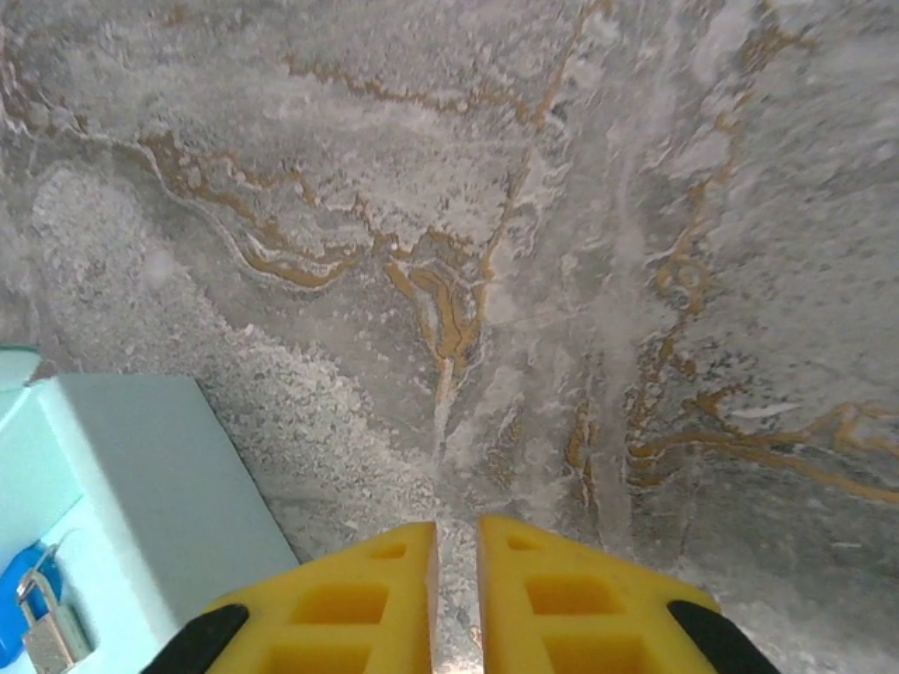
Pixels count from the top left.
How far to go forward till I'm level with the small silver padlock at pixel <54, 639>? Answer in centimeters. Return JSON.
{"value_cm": 4.2}
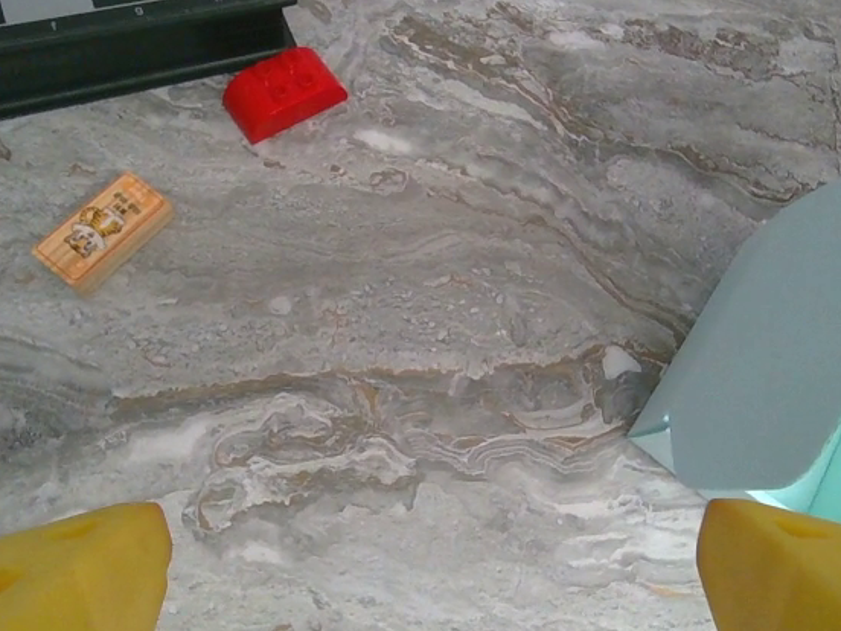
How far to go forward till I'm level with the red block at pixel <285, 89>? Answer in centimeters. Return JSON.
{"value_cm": 27.5}
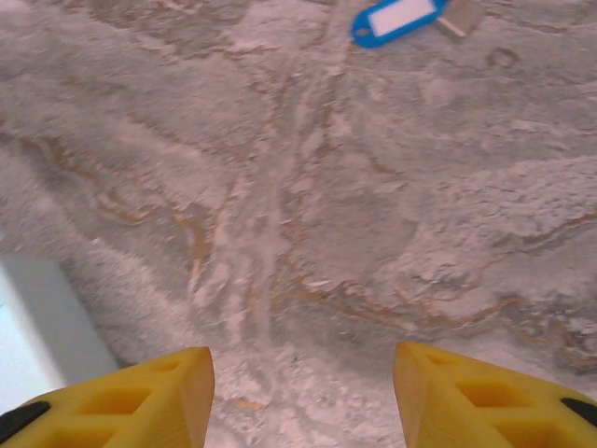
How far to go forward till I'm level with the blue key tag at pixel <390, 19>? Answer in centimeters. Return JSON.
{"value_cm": 14.3}
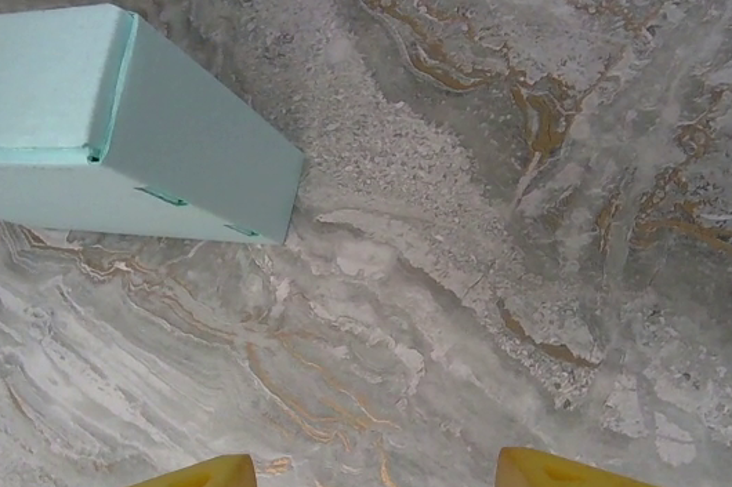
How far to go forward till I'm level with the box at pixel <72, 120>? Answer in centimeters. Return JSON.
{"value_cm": 6.6}
